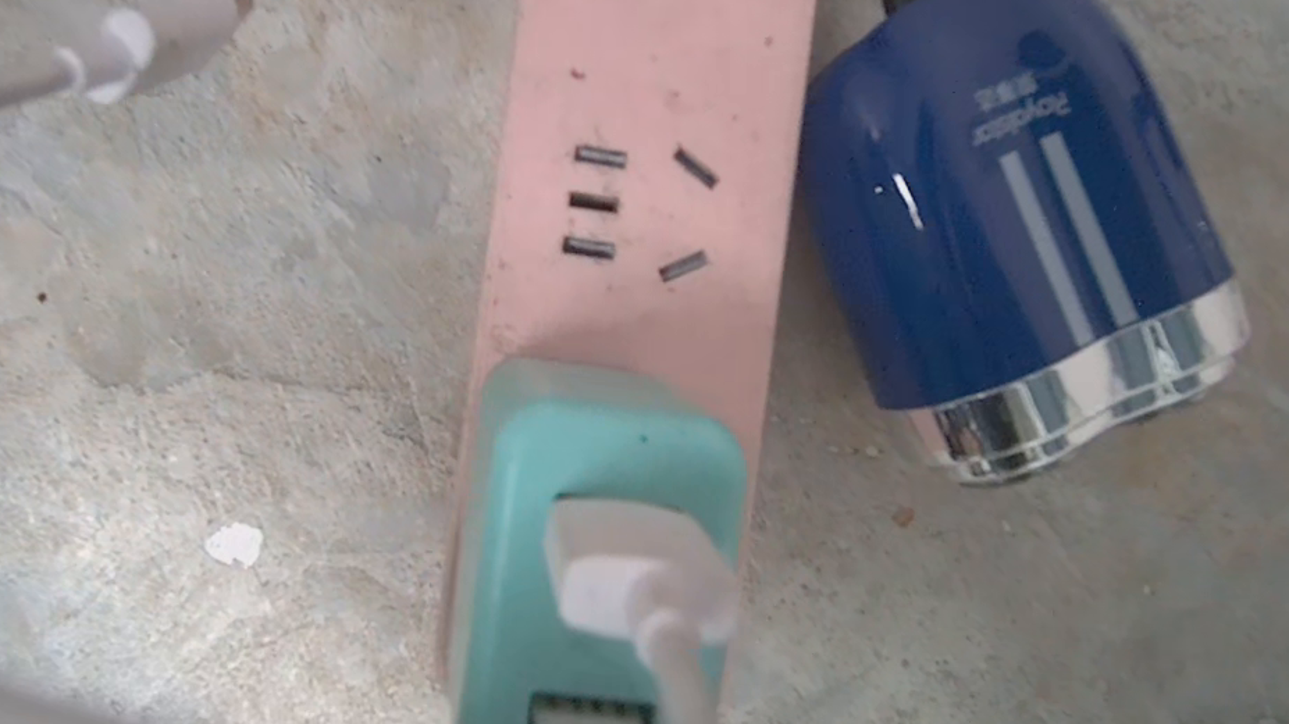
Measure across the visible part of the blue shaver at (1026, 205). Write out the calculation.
Physical size ≈ 5.6 cm
Edge pixels: (836, 289), (1176, 140)
Apparent size = √((1176 - 836)² + (289 - 140)²) = 371 px
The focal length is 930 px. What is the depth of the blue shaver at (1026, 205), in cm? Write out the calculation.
Depth = focal length · physical size / apparent size = 930 · 5.6 / 371 = 14.0 cm
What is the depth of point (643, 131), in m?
0.13
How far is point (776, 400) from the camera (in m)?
0.17
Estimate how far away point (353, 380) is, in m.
0.16
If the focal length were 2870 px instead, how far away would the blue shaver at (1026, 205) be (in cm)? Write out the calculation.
Depth = focal length · physical size / apparent size = 2870 · 5.6 / 371 = 43.3 cm
